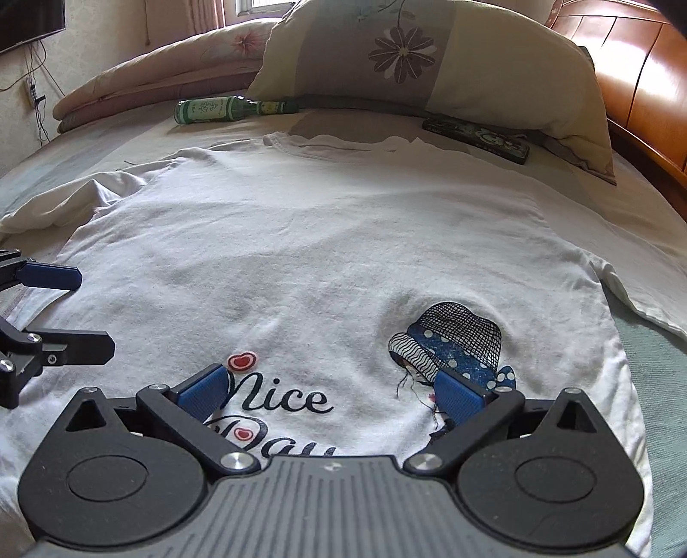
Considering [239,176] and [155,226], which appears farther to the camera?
[239,176]

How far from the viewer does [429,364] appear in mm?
152

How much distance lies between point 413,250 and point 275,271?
3.63 inches

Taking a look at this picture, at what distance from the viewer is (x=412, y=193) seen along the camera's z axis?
0.843ft

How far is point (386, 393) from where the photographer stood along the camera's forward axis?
14.2 centimetres

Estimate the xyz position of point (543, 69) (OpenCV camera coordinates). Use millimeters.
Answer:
(337, -359, 327)

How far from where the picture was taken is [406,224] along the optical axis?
0.745 ft

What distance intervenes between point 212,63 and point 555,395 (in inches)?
37.53

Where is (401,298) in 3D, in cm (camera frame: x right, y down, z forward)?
(3.9, 0.2, 17.9)

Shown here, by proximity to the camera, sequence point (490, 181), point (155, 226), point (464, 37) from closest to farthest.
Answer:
1. point (155, 226)
2. point (490, 181)
3. point (464, 37)

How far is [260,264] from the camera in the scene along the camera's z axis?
0.659 ft

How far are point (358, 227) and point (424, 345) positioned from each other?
104mm

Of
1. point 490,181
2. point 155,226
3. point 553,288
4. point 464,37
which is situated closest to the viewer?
point 553,288

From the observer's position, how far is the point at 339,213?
238 mm

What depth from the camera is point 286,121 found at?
441 mm

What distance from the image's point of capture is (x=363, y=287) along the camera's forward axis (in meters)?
0.187

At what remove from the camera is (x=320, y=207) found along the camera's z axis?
24.5 centimetres

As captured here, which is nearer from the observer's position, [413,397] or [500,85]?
[413,397]

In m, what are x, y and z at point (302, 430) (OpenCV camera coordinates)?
(-0.013, 0.059, 0.129)

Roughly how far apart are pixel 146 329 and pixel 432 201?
0.769 feet

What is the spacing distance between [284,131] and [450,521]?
461 mm

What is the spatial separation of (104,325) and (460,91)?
53.2 cm

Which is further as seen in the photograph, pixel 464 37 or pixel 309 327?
pixel 464 37
